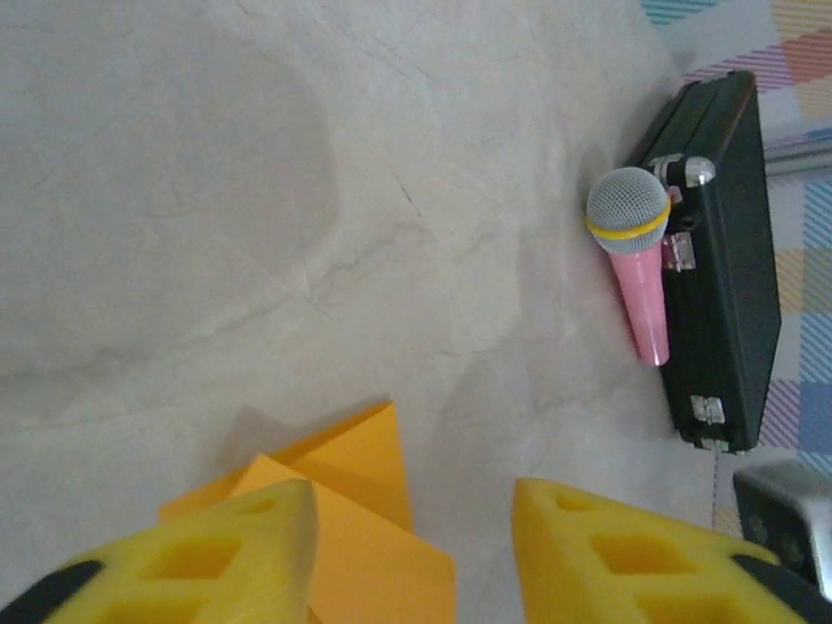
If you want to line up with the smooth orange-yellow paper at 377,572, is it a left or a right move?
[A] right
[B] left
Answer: B
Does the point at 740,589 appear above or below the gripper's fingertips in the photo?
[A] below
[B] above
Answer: A
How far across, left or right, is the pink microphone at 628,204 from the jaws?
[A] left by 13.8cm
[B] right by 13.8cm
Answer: B
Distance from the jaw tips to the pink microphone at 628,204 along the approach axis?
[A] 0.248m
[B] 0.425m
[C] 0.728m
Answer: A
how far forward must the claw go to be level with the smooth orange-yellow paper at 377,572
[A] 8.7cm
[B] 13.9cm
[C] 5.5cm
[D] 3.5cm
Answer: C
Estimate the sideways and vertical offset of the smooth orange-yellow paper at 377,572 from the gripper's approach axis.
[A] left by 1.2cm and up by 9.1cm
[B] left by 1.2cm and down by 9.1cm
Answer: B
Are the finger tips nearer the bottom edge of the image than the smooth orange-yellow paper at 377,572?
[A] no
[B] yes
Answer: A
